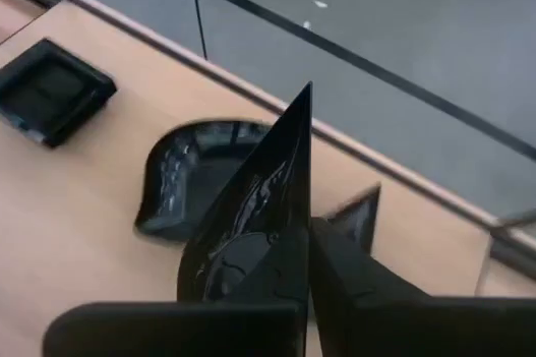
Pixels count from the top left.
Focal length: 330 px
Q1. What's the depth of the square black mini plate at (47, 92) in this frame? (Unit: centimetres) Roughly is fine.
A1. 22 centimetres

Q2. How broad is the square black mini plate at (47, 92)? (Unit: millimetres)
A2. 67 millimetres

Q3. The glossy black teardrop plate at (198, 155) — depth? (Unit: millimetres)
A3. 210 millimetres

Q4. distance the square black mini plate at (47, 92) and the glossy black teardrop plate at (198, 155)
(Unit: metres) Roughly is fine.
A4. 0.11 metres

